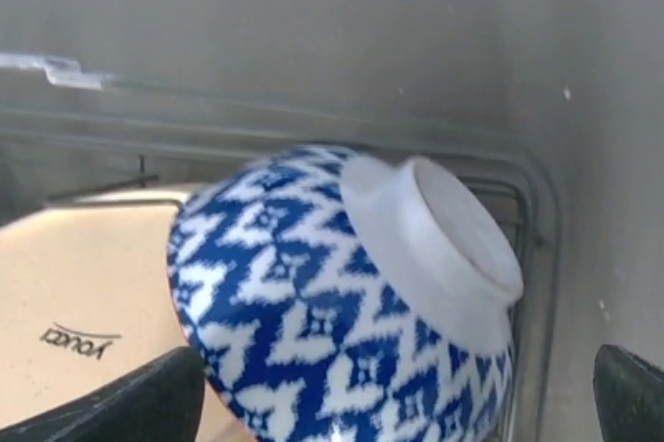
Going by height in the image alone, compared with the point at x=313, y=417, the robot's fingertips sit higher.
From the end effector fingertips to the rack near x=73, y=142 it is 25.7 cm.
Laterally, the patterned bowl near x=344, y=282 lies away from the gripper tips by 1.3 cm to the left.
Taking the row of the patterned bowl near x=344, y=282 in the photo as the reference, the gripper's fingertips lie below it.
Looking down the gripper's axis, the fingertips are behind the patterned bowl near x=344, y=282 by 1.5 cm.
